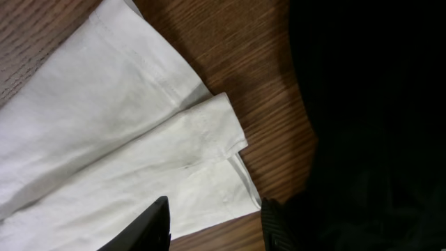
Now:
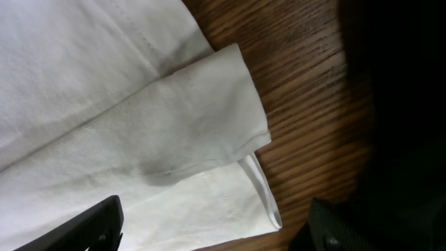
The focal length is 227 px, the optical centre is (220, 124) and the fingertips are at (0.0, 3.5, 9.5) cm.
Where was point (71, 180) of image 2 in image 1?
[123, 174]
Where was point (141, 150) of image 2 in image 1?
[170, 153]
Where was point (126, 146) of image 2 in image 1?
[160, 151]
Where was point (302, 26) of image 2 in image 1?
[260, 77]
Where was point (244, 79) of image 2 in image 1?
[229, 111]
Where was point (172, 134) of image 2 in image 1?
[189, 142]
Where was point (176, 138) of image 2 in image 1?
[191, 144]
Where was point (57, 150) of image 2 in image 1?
[120, 154]
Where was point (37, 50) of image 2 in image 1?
[110, 97]
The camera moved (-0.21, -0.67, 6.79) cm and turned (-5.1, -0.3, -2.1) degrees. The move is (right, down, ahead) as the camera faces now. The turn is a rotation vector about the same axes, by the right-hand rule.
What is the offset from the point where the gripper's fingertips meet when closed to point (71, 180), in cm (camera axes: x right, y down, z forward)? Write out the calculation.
In image 1: (123, 174)
Lens distortion: small
Corrected for the turn = (123, 174) rotated by (5.1, 0.3, 2.1) degrees = (124, 150)
Shift in x = 124 - 71 = 53 px
Pixels from centre = 124 - 220 = -96 px
Depth = (focal length × move right - pixels from centre × move ahead) / shift = (227 × (-0.21) - (-96) × 6.79) / 53 = (-47.67 - (-651.84)) / 53 = 604.17 / 53 = 11.4 cm
Right of the camera = (x - centre x) × depth / focal length = (71 - 220) × 11.4 / 227 = -7.5 cm
Down from the camera = (y - centre y) × depth / focal length = (180 - 124) × 11.4 / 227 = 2.8 cm
Offset = (right, down, depth) - fingertips = (-7.5, 2.8, 11.4) - (0.0, 3.5, 9.5) = (-7.5, -0.7, 1.9) cm
Would the fingertips close on that exact spot? no
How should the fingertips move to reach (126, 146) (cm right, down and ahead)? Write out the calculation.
In image 1: (160, 151)
Lens distortion: small
Corrected for the turn = (160, 151) rotated by (5.1, 0.3, 2.1) degrees = (161, 128)
Shift in x = 161 - 126 = 35 px
Pixels from centre = 161 - 220 = -59 px
Depth = (focal length × move right - pixels from centre × move ahead) / shift = (227 × (-0.21) - (-59) × 6.79) / 35 = (-47.67 - (-400.61)) / 35 = 352.94 / 35 = 10.1 cm
Right of the camera = (x - centre x) × depth / focal length = (126 - 220) × 10.1 / 227 = -4.2 cm
Down from the camera = (y - centre y) × depth / focal length = (146 - 124) × 10.1 / 227 = 1.0 cm
Offset = (right, down, depth) - fingertips = (-4.2, 1.0, 10.1) - (0.0, 3.5, 9.5) = (-4.2, -2.5, 0.6) cm
Would the fingertips close on that exact spot? no
